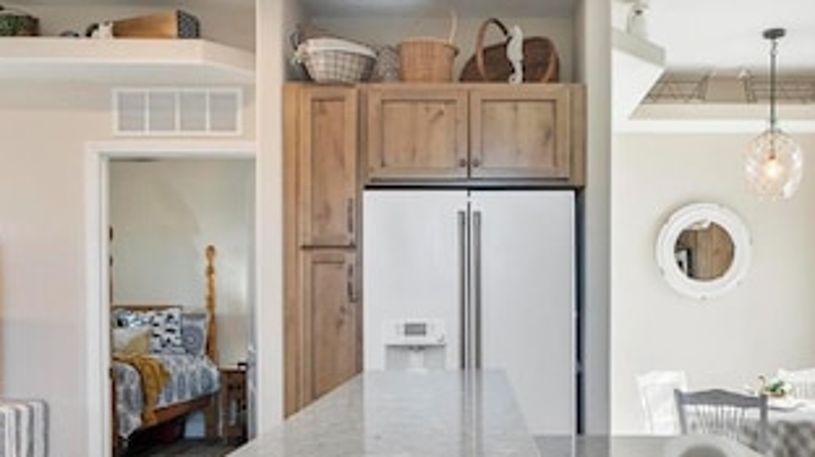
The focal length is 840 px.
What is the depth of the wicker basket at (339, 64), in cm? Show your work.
Edges: (293, 57), (376, 61)
Actual span ≈ 37.9 cm
Span in pixels = √((376 − 293)² + (61 − 57)²) = 83 px
Depth = focal length × actual span ÷ span in pixels = 840 × 37.9 ÷ 83 = 383.6 cm
